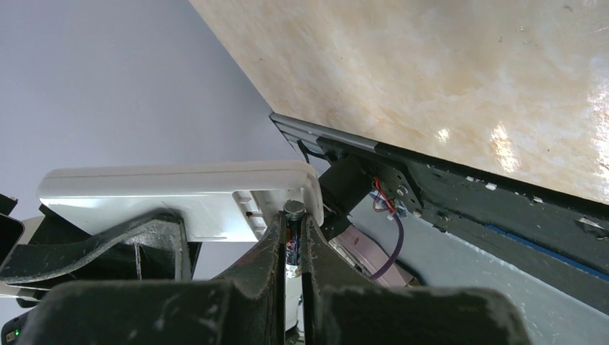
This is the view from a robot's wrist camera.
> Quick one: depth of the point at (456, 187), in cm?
Approximately 28.2 cm
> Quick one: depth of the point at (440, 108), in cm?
Approximately 22.2 cm
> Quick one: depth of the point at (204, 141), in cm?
Approximately 62.8 cm
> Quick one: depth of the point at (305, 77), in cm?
Approximately 37.3 cm
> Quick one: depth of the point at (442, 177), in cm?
Approximately 29.0 cm
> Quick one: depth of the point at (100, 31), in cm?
Approximately 50.6 cm
